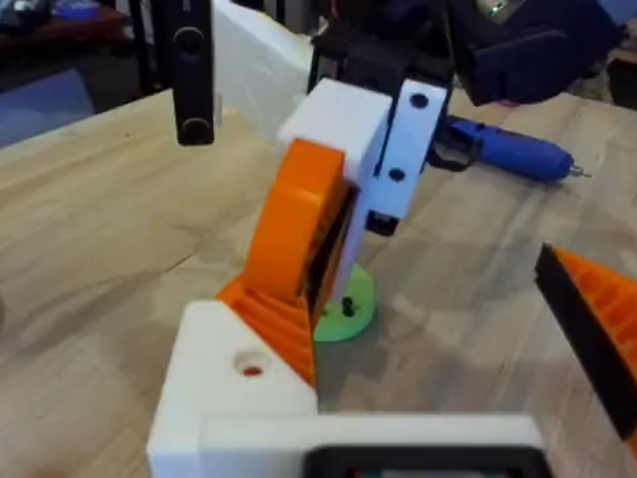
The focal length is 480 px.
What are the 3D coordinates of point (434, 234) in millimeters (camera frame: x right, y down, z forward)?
(120, -5, 501)

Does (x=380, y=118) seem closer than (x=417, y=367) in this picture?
Yes

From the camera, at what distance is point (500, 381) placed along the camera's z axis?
35.7 centimetres

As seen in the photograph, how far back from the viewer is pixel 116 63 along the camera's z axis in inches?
130.21

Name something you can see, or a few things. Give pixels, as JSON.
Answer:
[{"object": "cream-white holder", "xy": [247, 385]}]

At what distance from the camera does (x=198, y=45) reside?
0.961 ft

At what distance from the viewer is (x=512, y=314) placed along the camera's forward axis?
41.6 centimetres

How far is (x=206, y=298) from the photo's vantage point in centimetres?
40.3

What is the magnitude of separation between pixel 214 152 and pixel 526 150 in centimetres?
38.2

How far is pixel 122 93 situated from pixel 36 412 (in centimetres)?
293.6

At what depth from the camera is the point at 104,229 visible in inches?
18.43

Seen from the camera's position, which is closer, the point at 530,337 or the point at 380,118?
the point at 380,118

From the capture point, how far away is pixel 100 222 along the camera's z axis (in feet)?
1.566

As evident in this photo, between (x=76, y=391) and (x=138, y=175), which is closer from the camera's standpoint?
(x=76, y=391)

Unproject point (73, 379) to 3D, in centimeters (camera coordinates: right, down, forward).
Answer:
(-16.9, 9.7, 33.2)

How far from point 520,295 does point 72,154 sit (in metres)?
0.521

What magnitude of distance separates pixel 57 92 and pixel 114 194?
1.263 m

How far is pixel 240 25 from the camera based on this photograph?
10.57 inches
